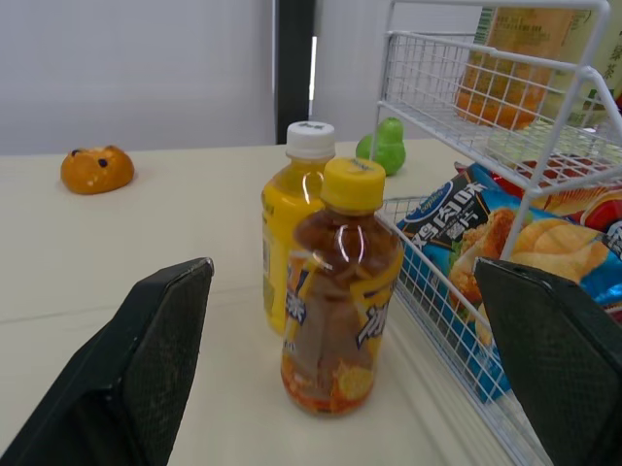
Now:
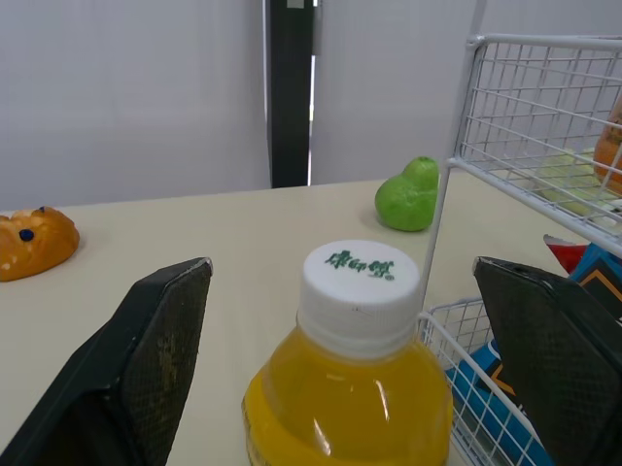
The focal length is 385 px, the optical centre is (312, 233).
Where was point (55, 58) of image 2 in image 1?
[108, 35]
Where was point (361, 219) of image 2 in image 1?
hidden
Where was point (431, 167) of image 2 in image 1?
[397, 125]
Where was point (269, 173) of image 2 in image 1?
[275, 132]
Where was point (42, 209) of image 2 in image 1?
[111, 147]
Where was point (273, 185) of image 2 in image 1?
[278, 142]
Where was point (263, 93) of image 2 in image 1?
[271, 68]
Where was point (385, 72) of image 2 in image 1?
[373, 52]
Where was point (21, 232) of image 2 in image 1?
[99, 160]
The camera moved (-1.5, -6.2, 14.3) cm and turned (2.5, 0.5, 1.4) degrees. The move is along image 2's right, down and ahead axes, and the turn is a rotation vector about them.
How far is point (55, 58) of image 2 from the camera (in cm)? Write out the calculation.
Match in image 1: (108, 35)
Lens distortion: small
Corrected for the turn = (108, 35) rotated by (-2.5, -0.5, -1.4) degrees = (103, 60)
Parallax in x = 103 - 55 = 48 px
Pixels from centre = 103 - 312 = -209 px
Depth = (focal length × move right - pixels from centre × move ahead) / parallax = (385 × (-1.5) - (-209) × 14.3) / 48 = (-577.5 - (-2988.7)) / 48 = 2411.2 / 48 = 50.2 cm
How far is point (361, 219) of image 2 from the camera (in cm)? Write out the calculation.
Match in image 1: hidden, so can't triangulate
Depth by eye ≈ 46.8 cm
